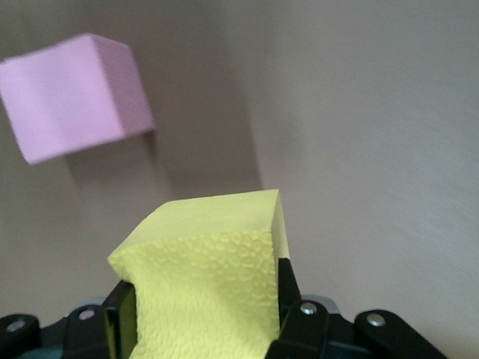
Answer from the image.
Query: Which is further into the scene, the pink block located at (x=74, y=97) or the yellow block located at (x=205, y=282)?
Result: I'd go with the pink block.
Query: How wide is the pink block located at (x=74, y=97) where the fingers would close on it?
Result: About 2 in.
Query: What is the true length of the pink block located at (x=74, y=97), not its size in pixels?
Result: About 3 in, I think.
